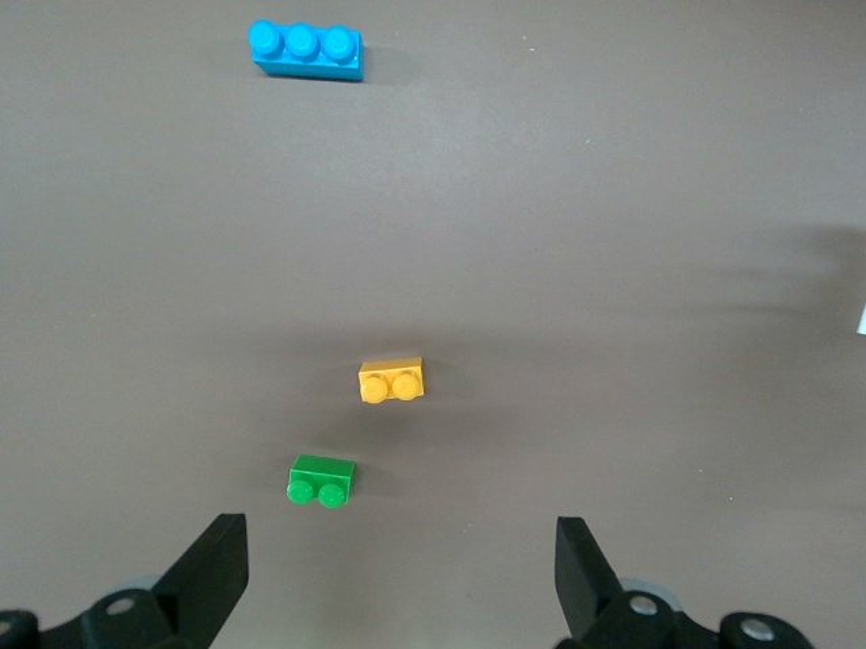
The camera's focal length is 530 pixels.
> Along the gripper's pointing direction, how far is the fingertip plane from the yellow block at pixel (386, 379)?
34.6 centimeters
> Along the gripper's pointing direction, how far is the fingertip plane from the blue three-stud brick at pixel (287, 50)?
31.6 centimeters
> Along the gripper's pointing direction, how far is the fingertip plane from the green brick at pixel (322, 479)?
35.9 centimeters
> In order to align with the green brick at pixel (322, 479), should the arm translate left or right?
Left
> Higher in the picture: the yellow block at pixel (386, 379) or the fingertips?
The yellow block at pixel (386, 379)
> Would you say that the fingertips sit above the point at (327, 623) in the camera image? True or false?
True
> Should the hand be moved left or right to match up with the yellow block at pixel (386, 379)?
Left
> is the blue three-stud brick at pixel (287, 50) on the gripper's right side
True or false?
False
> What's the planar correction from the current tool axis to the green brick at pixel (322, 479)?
10.7 centimeters left / 12.1 centimeters down
